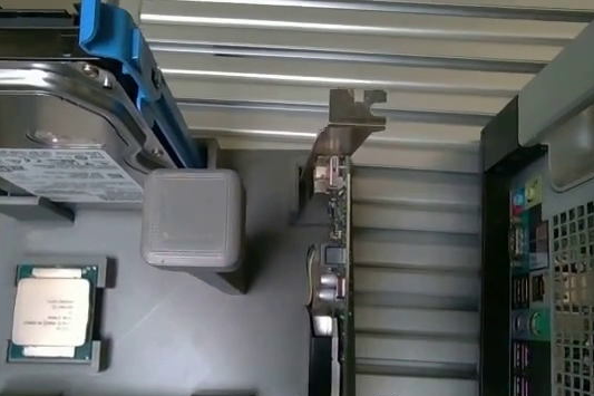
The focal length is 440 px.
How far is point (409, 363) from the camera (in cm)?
26.2
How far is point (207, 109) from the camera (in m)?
0.29
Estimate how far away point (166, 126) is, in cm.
17.4
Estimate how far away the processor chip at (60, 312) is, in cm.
25.0
